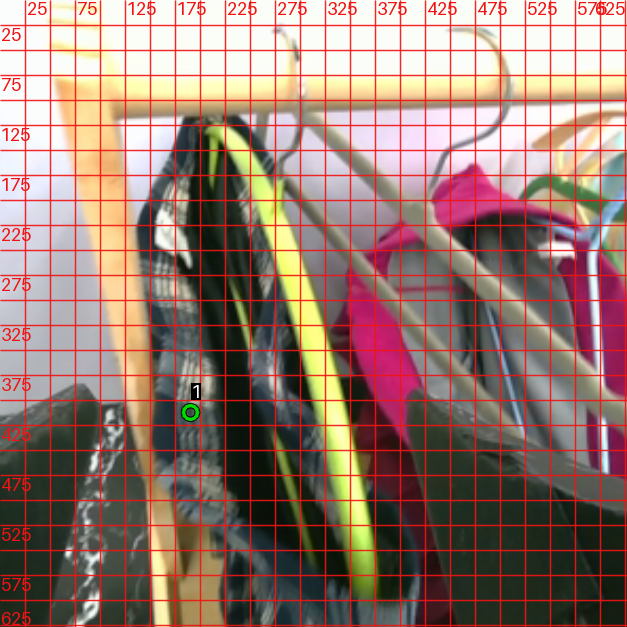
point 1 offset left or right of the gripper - 3.8 cm to the left.
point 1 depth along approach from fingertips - 8.1 cm.
